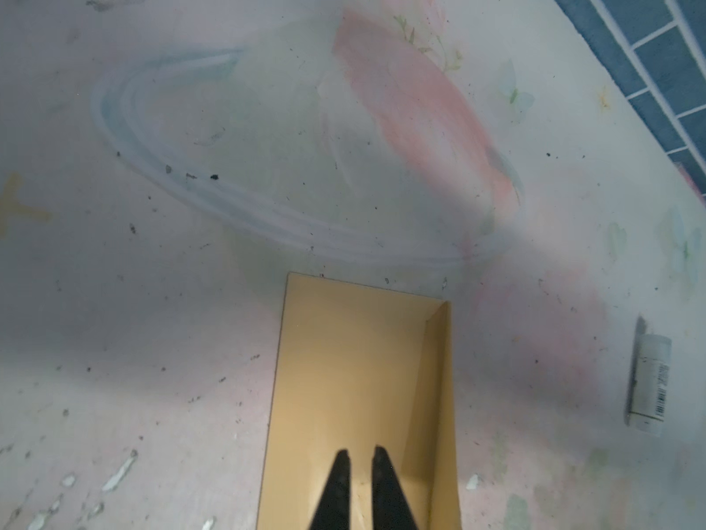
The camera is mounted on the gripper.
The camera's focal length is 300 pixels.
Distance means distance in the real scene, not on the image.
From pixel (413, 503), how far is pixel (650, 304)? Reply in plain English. Just about 0.373 metres.
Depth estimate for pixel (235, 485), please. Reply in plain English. The camera is 0.138 metres from pixel (235, 485).
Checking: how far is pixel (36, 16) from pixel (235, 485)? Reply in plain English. The distance is about 0.203 metres.
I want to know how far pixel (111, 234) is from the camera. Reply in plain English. The depth is 0.130 metres.
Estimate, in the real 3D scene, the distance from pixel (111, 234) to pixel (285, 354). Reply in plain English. Somewhere around 0.091 metres.
